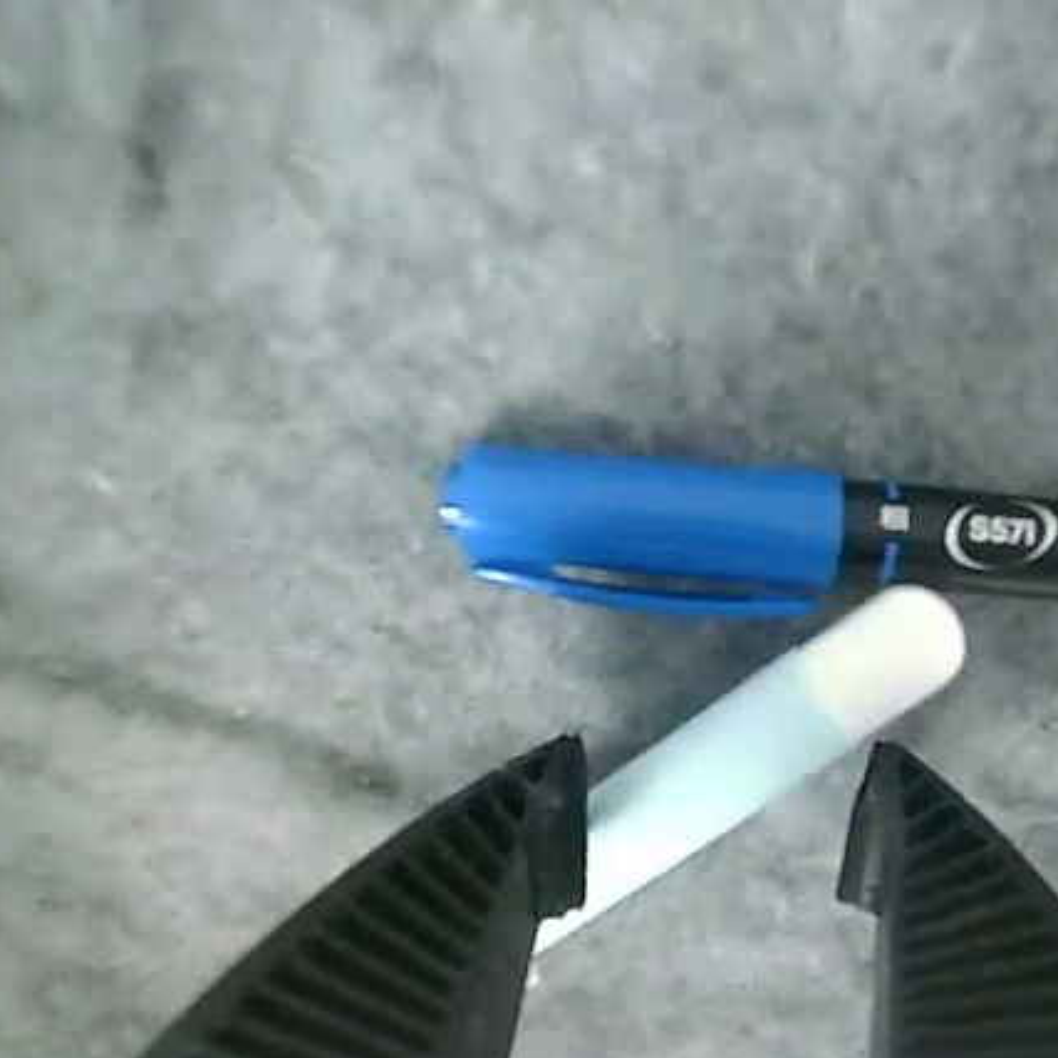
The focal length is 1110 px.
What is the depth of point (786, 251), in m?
0.110
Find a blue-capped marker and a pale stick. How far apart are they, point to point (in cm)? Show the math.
Blue-capped marker: at (672, 526), depth ≈ 11.9 cm
Pale stick: at (808, 707), depth ≈ 12.1 cm
Offset in the image plane ≈ 2.4 cm
Depth offset = 12.1 − 11.9 = 0.2 cm
Straight-line distance = √(offset in the image plane² + depth offset²) = √(2.4² + 0.2²) = 2.4 cm
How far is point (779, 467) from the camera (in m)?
0.119
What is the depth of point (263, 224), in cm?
11.1
